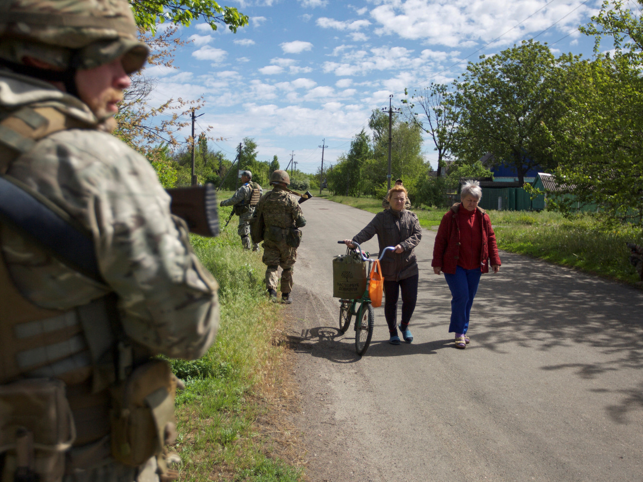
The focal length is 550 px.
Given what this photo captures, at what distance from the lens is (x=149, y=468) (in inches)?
63.1

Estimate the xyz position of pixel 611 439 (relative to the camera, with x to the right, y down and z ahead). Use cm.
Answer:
(216, 148, 415)

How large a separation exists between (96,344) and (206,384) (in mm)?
3337

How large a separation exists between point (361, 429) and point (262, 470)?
108 cm

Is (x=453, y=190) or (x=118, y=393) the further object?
(x=453, y=190)

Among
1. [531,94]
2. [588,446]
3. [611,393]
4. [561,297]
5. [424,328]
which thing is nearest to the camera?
[588,446]

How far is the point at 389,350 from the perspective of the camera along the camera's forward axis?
6.33m

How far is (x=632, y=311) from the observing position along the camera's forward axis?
8.10m

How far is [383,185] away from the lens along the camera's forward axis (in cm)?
4935

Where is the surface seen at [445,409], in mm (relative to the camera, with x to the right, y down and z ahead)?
(1050, 1430, 4690)

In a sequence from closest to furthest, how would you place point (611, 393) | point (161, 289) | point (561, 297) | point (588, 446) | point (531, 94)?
1. point (161, 289)
2. point (588, 446)
3. point (611, 393)
4. point (561, 297)
5. point (531, 94)

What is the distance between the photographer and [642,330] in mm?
7072

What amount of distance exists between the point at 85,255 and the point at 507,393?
4597 millimetres

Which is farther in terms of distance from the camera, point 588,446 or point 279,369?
point 279,369

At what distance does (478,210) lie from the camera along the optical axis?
6425 mm

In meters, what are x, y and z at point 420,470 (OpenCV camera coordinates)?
(0.66, 1.54, 3.71)

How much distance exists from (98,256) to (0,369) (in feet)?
1.24

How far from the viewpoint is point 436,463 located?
150 inches

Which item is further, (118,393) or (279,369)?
(279,369)

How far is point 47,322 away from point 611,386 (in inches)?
207

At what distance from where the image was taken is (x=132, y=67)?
1567 millimetres

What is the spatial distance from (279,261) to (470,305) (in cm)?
310

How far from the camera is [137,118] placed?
9.80m
